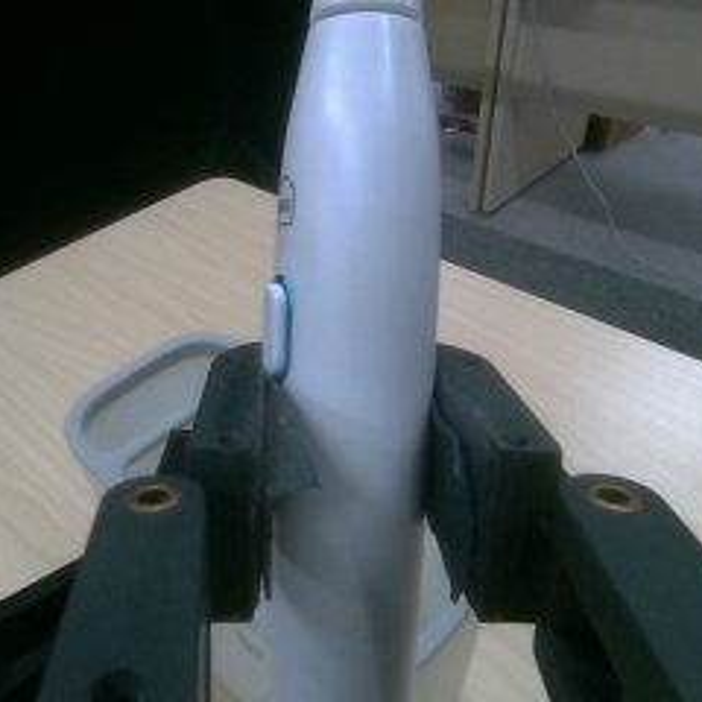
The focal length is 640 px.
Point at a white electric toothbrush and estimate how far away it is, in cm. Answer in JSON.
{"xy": [352, 288], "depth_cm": 8.5}
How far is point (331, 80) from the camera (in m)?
0.087
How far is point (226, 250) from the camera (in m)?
0.518
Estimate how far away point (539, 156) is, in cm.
172.4
